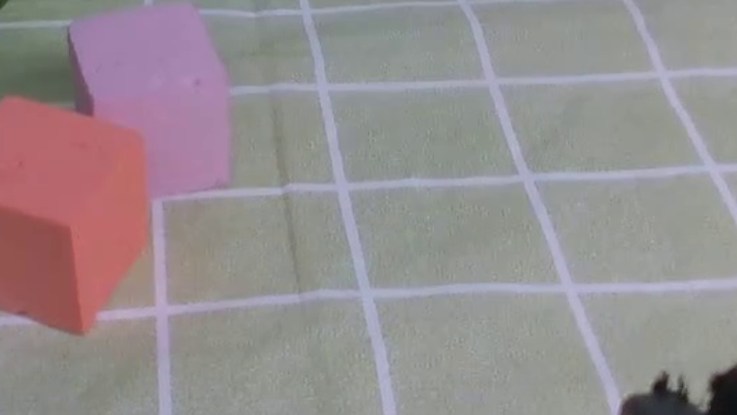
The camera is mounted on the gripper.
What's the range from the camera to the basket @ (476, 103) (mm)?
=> I'd need a view that shows the basket, and this one doesn't.
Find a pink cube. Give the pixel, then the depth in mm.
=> (163, 101), 289 mm
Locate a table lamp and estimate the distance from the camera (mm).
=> I don't see the table lamp anywhere in the frame.
